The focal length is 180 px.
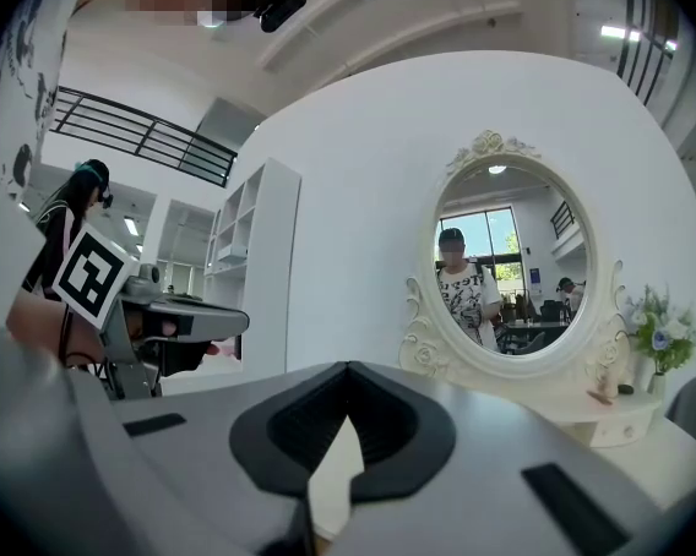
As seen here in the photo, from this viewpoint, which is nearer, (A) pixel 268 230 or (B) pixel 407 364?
(B) pixel 407 364

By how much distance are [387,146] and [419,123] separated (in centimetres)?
17.6

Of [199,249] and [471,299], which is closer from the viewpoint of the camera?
[471,299]

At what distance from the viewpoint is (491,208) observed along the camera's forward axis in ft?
1.52

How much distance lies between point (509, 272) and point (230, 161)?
13.218 feet

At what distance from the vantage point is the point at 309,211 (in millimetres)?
983

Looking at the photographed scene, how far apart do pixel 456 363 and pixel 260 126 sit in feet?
11.82

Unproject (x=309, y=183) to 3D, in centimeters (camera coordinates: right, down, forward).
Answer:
(-23.5, -57.6, 102.8)

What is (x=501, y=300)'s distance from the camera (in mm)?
427

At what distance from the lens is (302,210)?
1032mm

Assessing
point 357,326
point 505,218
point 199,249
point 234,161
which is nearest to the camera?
point 505,218

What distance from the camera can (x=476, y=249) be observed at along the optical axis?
48.5 centimetres

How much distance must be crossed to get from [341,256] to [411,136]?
1.980ft

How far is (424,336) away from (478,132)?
0.73 metres

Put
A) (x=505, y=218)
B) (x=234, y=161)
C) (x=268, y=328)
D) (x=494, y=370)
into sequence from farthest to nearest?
(x=234, y=161), (x=268, y=328), (x=505, y=218), (x=494, y=370)

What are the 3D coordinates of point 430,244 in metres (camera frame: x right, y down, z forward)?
(0.251, -0.101, 0.527)

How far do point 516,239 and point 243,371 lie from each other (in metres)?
1.17

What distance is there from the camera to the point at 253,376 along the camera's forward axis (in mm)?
791

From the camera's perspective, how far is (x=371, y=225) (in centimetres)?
70.3

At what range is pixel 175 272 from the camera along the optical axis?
3201 millimetres

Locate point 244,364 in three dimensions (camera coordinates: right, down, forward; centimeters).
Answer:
(-48.5, 41.2, 76.6)

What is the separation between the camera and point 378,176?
0.72 m

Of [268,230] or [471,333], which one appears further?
[268,230]
